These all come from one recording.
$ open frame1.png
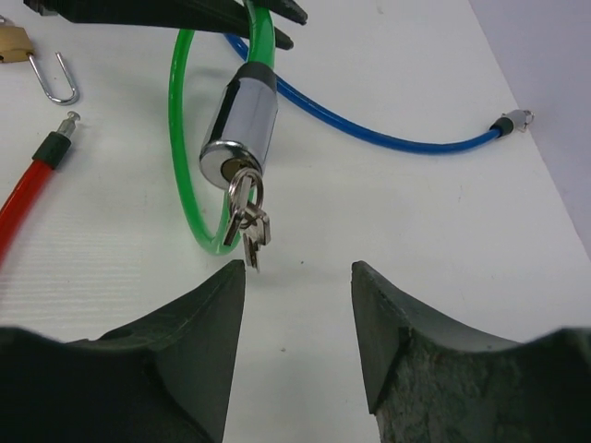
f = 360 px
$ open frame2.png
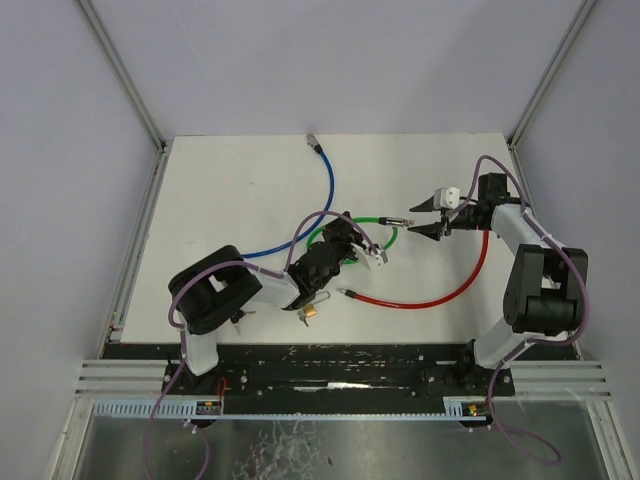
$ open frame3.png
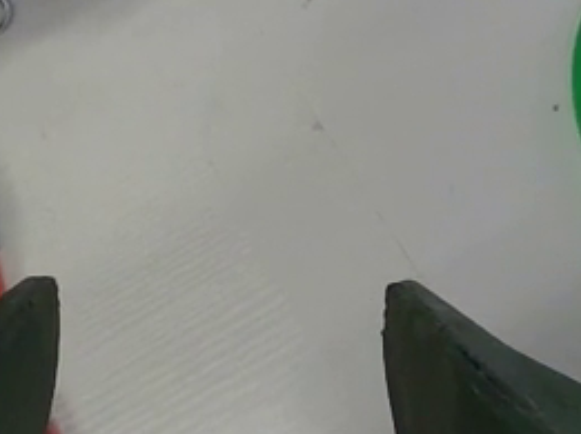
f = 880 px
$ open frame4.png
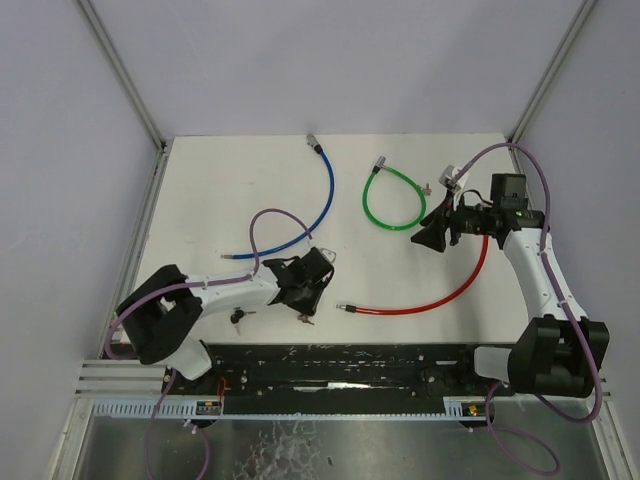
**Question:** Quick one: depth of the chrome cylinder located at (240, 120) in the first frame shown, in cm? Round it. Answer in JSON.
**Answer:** {"result_cm": 12}

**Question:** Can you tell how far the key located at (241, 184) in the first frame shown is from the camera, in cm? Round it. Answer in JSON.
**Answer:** {"result_cm": 11}

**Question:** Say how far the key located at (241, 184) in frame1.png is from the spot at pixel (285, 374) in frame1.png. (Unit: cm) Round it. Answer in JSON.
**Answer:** {"result_cm": 20}

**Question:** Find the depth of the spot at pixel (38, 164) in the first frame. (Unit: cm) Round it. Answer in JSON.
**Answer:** {"result_cm": 26}

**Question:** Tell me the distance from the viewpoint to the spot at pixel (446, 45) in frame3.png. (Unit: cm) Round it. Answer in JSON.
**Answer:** {"result_cm": 36}

